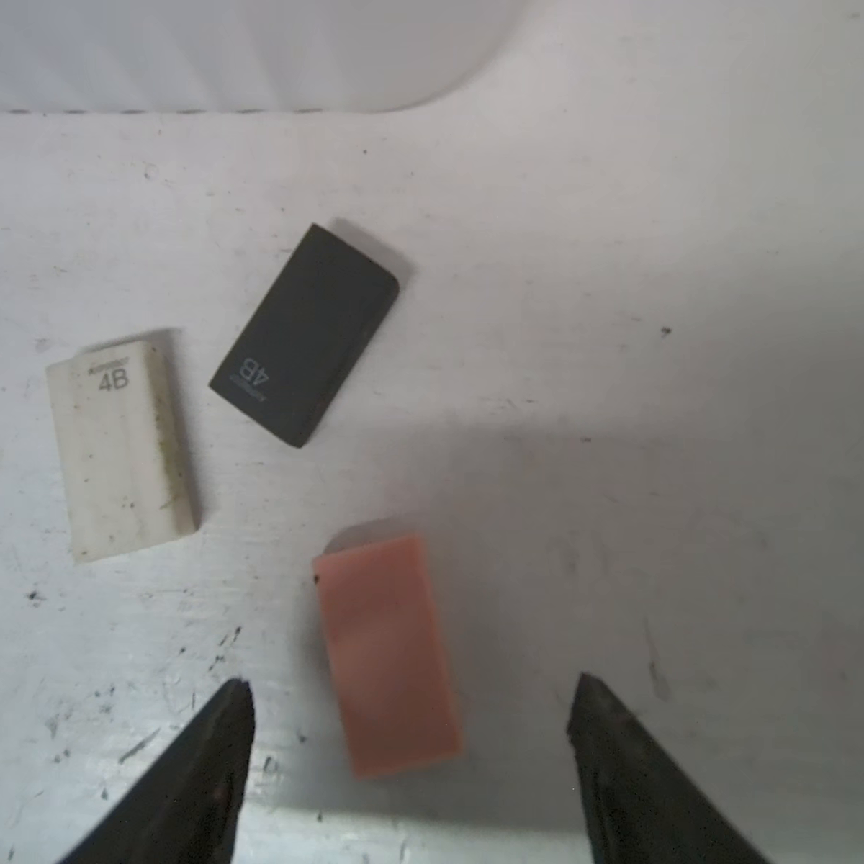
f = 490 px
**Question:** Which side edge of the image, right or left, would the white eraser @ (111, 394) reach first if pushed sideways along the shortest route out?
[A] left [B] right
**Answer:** [A]

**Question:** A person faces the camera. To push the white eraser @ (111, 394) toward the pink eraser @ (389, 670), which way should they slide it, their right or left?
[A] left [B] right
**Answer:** [A]

